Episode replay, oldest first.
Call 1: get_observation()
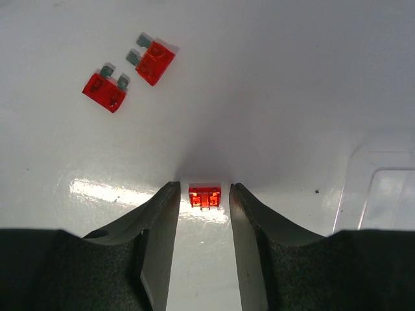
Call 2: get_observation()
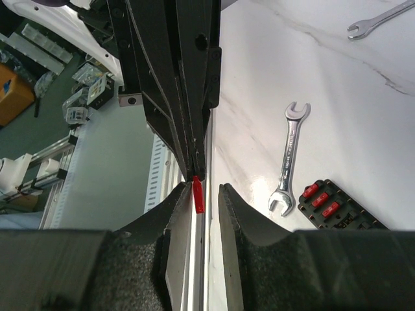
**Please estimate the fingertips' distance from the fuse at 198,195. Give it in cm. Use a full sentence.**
Right now, the fuse at 198,195 is 0.5 cm from the gripper tips.

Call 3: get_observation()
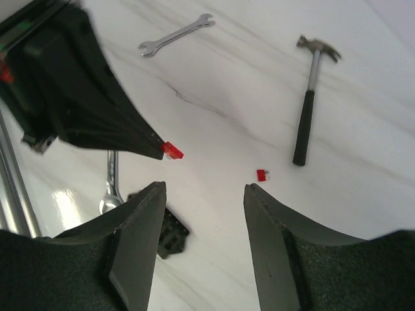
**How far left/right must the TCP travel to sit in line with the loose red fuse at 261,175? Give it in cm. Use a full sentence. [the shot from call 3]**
The left/right displacement of the loose red fuse at 261,175 relative to the tool tip is 8.7 cm right.

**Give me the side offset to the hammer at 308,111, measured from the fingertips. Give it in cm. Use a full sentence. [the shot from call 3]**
Relative to the jaws, the side-to-side position of the hammer at 308,111 is 16.9 cm right.

